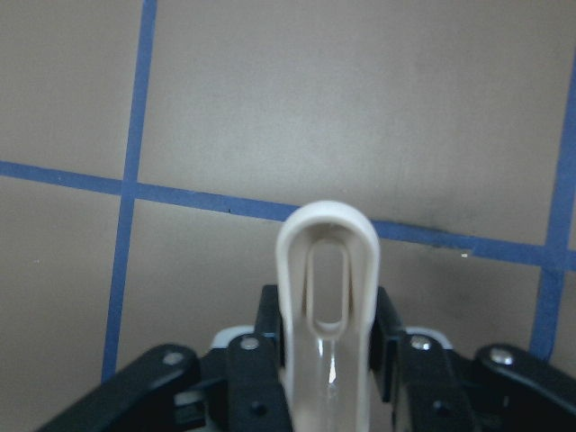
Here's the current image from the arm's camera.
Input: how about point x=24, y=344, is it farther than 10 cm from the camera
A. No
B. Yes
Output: B. Yes
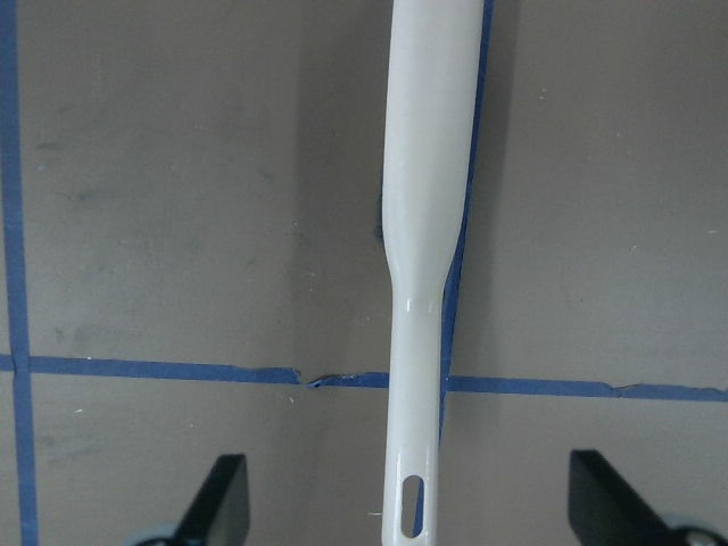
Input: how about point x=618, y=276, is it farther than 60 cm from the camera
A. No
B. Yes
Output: A. No
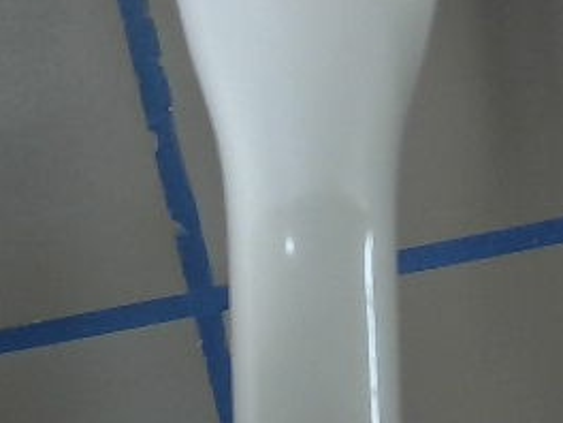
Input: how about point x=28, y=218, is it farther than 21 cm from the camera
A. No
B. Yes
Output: B. Yes
